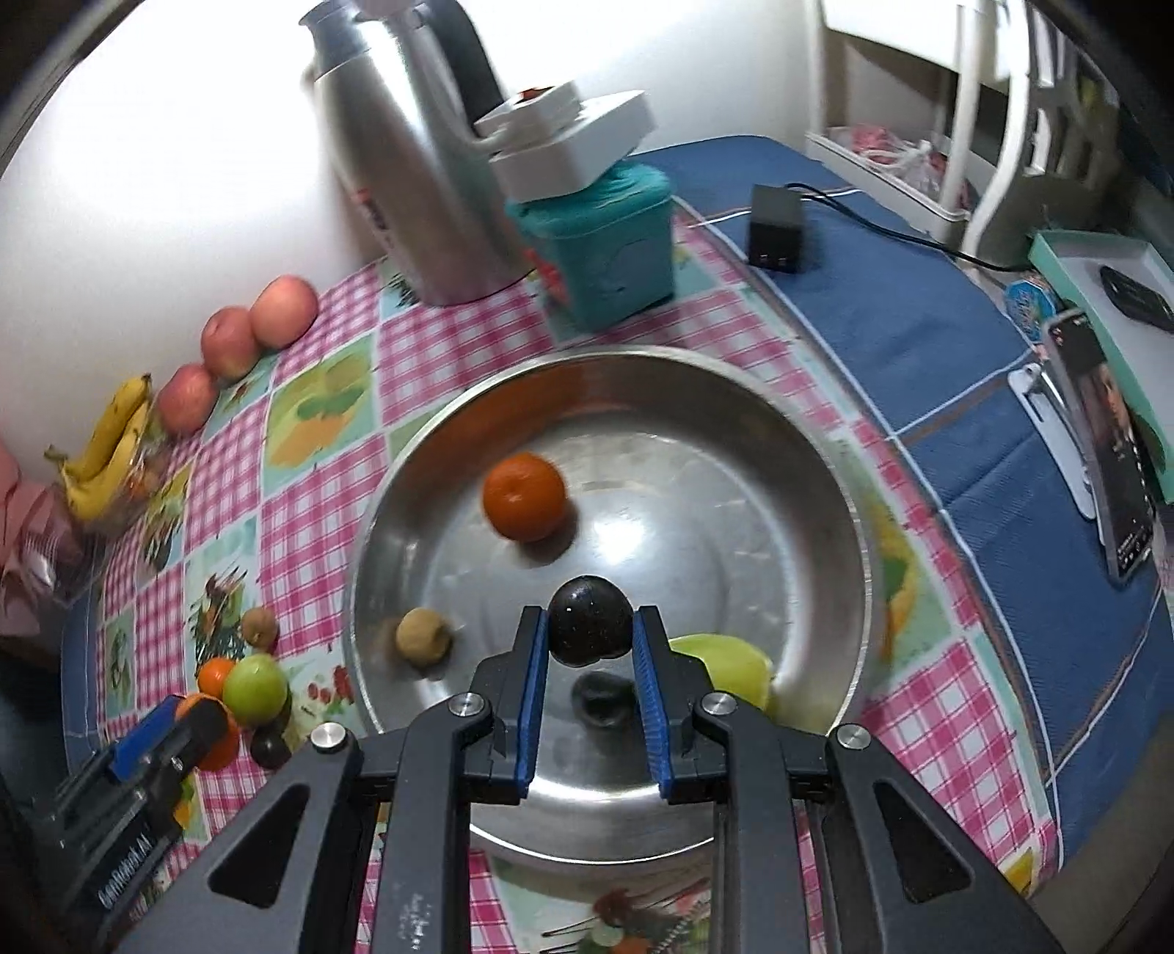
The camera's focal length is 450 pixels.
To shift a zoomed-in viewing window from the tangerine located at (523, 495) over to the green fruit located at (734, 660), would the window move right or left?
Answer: Right.
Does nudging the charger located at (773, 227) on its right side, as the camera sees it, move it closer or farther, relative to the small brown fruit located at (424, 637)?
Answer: Closer.
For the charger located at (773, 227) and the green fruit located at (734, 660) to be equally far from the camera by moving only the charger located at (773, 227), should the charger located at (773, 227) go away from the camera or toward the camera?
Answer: Toward the camera.
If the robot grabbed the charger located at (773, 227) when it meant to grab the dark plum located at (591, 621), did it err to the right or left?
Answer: Right.
